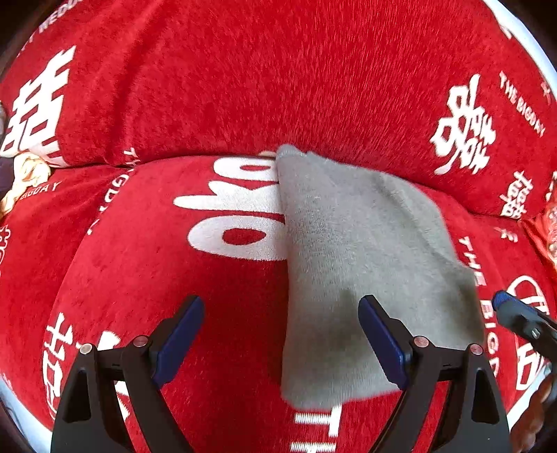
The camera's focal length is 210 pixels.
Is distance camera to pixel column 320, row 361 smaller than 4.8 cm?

No

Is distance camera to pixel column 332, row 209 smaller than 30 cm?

Yes

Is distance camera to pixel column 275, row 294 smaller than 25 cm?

Yes

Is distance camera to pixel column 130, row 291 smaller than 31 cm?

Yes

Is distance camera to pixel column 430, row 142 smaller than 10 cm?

No

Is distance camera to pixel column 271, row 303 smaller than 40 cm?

Yes

